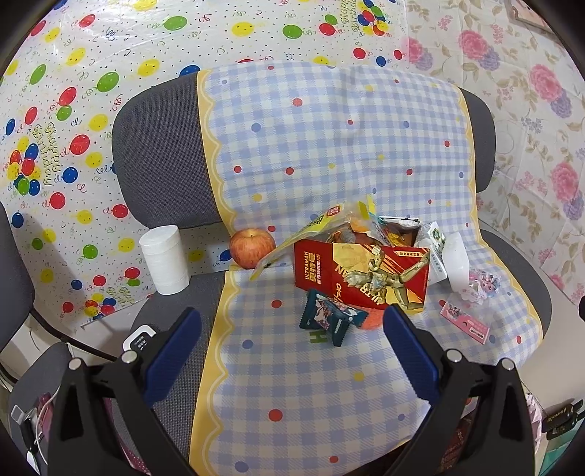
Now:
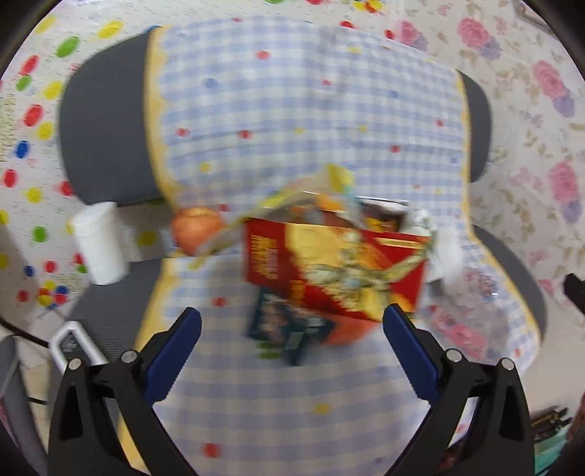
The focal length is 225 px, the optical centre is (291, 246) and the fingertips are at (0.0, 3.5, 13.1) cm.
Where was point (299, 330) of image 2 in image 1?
[340, 319]
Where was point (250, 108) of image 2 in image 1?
[290, 149]
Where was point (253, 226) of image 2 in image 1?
[303, 245]
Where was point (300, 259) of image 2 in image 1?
[339, 268]
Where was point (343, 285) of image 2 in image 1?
[371, 285]
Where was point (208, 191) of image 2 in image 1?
[259, 216]
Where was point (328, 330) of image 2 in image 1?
[361, 319]
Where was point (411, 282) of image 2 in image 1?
[420, 282]
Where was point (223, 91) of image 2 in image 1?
[267, 135]
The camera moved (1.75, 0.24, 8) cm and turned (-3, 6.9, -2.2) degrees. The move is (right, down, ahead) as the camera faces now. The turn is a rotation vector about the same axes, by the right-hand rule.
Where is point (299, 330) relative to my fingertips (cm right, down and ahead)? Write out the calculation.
Same point in image 1: (340, 319)
Lens distortion: small
With the camera's turn undone = (340, 319) rotated by (3, -6.9, 2.2) degrees = (309, 306)
Parallax in y = 306 − 330 = -24 px
Pixels from centre = 306 − 246 = 60 px
Depth = (focal length × move down − pixels from centre × move ahead) ÷ parallax = (225 × 0.24 − 60 × 8) ÷ (-24) = (54 − 480) ÷ (-24) = -426 ÷ (-24) = 17.8 cm
Right of the camera ≈ 0.6 cm
Down from the camera ≈ 6.9 cm
Offset = (right, down, depth) − fingertips = (0.6, 6.9, 17.8) − (0.0, 3.5, 13.1) = (0.6, 3.4, 4.7) cm
Between the fingers? no
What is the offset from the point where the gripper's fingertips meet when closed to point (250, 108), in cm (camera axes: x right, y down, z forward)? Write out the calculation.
Same point in image 1: (290, 149)
Lens distortion: too large to triangulate
Estimated depth ≈ 24.0 cm
Right of the camera ≈ -5.1 cm
Down from the camera ≈ -17.3 cm
Offset = (right, down, depth) − fingertips = (-5.1, -17.3, 24.0) − (0.0, 3.5, 13.1) = (-5.1, -20.8, 10.9) cm
Between the fingers? no
